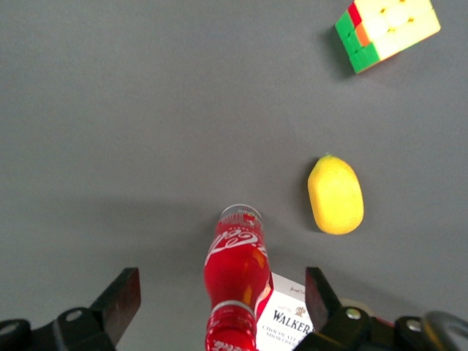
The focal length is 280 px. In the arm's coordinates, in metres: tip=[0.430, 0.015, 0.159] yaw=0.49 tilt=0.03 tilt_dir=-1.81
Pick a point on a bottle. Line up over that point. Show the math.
Bottle: pixel (238, 282)
Where the gripper would land: (232, 200)
Error right in the image ~ 0.010 m
Error up in the image ~ -0.021 m
Image right, in the arm's axes = (cos(yaw), sin(yaw)) = (cos(0.49), sin(0.49)) = (0.882, 0.471)
Image up, in the arm's axes = (-sin(yaw), cos(yaw)) = (-0.471, 0.882)
Move = error right * image right + error up * image up = 0.010 * (0.882, 0.471) + (-0.021) * (-0.471, 0.882) = (0.019, -0.014) m
Target = tip + move = (0.430, 0.015) + (0.019, -0.014) = (0.449, 0.001) m
Length of the move = sqrt(0.019**2 + (-0.014)**2) = 0.024 m
Lined up already (within 0.02 m)? 0.024 >= 0.02, so no
